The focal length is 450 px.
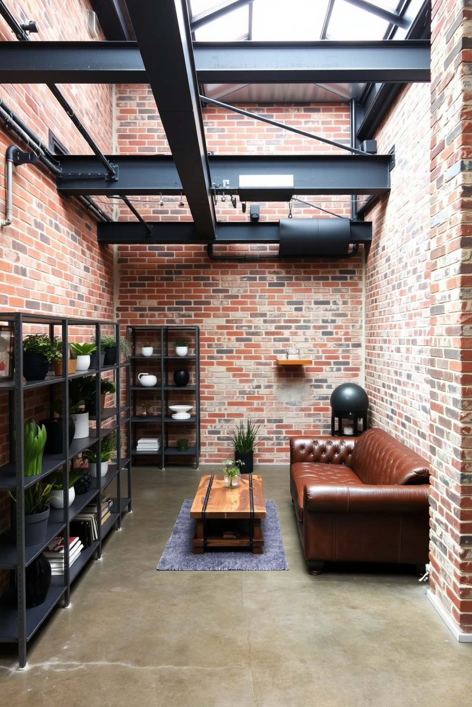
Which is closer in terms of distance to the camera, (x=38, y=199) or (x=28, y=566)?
(x=28, y=566)

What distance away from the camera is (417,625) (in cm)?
266

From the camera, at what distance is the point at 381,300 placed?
5199 mm

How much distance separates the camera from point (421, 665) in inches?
91.5

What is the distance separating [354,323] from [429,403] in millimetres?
2796

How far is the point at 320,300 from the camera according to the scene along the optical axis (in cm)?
615

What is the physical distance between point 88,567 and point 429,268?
3523 mm

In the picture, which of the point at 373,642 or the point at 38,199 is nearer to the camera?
the point at 373,642

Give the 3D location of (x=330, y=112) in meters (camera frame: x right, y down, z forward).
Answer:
(1.25, -3.20, 6.01)

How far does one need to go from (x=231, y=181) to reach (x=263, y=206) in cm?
188

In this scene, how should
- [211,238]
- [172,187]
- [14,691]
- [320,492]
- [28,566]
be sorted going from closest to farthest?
[14,691]
[28,566]
[320,492]
[172,187]
[211,238]

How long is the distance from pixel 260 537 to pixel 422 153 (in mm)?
3434

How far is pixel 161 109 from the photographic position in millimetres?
2646

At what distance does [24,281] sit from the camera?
11.2 ft

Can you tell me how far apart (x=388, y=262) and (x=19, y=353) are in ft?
13.0

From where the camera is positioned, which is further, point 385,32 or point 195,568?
point 385,32

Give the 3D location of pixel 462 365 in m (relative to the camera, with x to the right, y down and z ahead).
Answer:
(1.23, 0.07, 2.47)

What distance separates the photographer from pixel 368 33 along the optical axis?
4.43m

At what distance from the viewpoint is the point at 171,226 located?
18.1 feet

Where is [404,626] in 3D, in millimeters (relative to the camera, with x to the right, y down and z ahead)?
(985, 1599, 2648)

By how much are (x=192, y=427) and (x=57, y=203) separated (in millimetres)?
3379

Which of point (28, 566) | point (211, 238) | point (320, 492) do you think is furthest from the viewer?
point (211, 238)

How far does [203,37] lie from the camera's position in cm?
469
